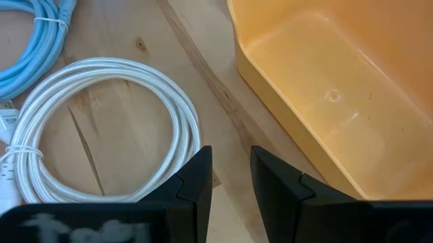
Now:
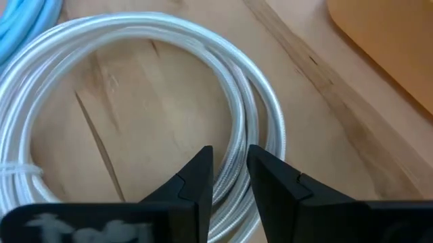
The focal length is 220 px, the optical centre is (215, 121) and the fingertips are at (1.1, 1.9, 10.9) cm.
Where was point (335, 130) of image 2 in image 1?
[235, 140]
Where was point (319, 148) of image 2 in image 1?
[226, 150]
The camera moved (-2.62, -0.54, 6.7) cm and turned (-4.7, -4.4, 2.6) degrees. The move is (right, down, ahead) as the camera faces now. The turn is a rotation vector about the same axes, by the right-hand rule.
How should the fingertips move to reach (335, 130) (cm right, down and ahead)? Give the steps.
Match in image 1: (235, 140)
Lens distortion: small
With the camera's turn undone = (235, 140) rotated by (4.7, 4.4, -2.6) degrees = (253, 121)
Shift in x = 253 − 335 = -82 px
Pixels from centre = 253 − 215 = 38 px
Depth = (focal length × move right − pixels from centre × move ahead) / shift = (220 × (-2.62) − 38 × 6.7) / (-82) = (-576.4 − 254.6) / (-82) = -831 / (-82) = 10.1 cm
Right of the camera = (x − centre x) × depth / focal length = (335 − 215) × 10.1 / 220 = 5.5 cm
Down from the camera = (y − centre y) × depth / focal length = (130 − 121) × 10.1 / 220 = 0.4 cm
From the fingertips = (right, down, depth) − fingertips = (5.5, 0.4, 10.1) − (1.1, 1.9, 10.9) = (4.4, -1.5, -0.8) cm
If I closed now, would that point be between the fingertips? maybe
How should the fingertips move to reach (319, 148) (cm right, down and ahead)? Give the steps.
Match in image 1: (226, 150)
Lens distortion: small
With the camera's turn undone = (226, 150) rotated by (4.7, 4.4, -2.6) degrees = (244, 131)
Shift in x = 244 − 319 = -75 px
Pixels from centre = 244 − 215 = 29 px
Depth = (focal length × move right − pixels from centre × move ahead) / shift = (220 × (-2.62) − 29 × 6.7) / (-75) = (-576.4 − 194.3) / (-75) = -770.7 / (-75) = 10.3 cm
Right of the camera = (x − centre x) × depth / focal length = (319 − 215) × 10.3 / 220 = 4.9 cm
Down from the camera = (y − centre y) × depth / focal length = (148 − 121) × 10.3 / 220 = 1.3 cm
From the fingertips = (right, down, depth) − fingertips = (4.9, 1.3, 10.3) − (1.1, 1.9, 10.9) = (3.8, -0.6, -0.6) cm
If I closed now, would that point be between the fingertips? maybe
